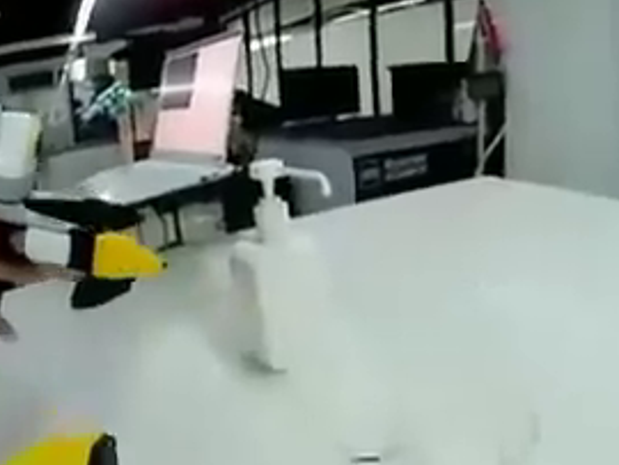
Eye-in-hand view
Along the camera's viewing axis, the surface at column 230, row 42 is 84.4 cm out.
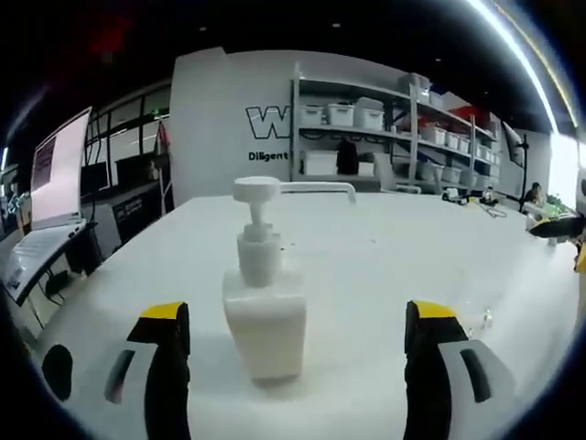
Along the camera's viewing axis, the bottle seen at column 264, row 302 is 12.7 cm out.
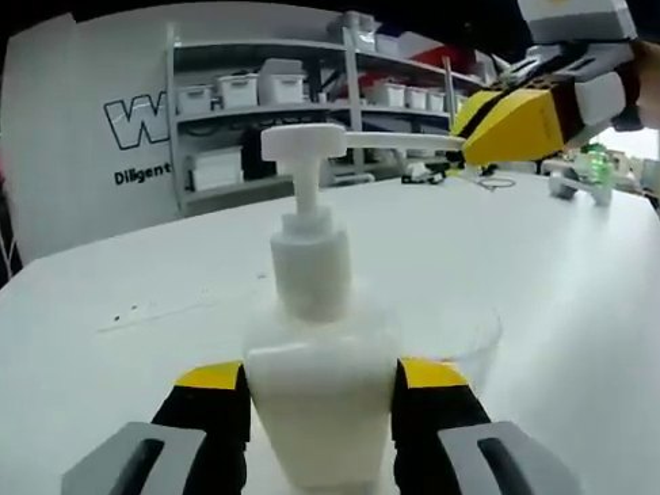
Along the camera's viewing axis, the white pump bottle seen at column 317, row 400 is 8.9 cm out.
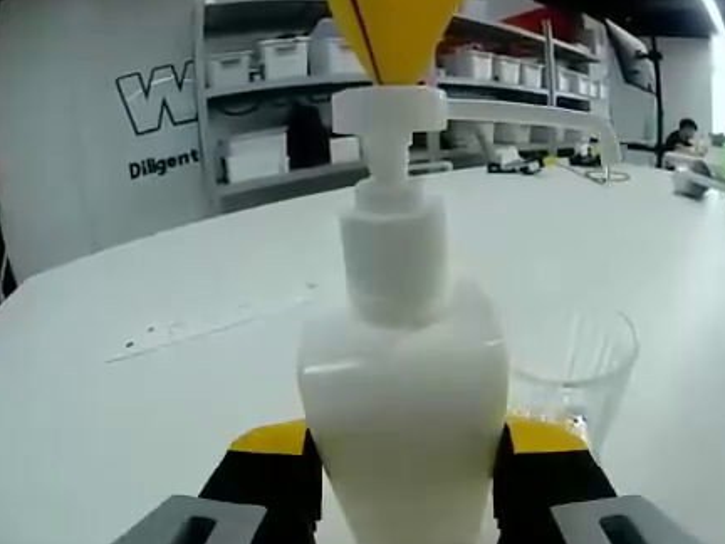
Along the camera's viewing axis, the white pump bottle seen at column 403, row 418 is 8.4 cm out.
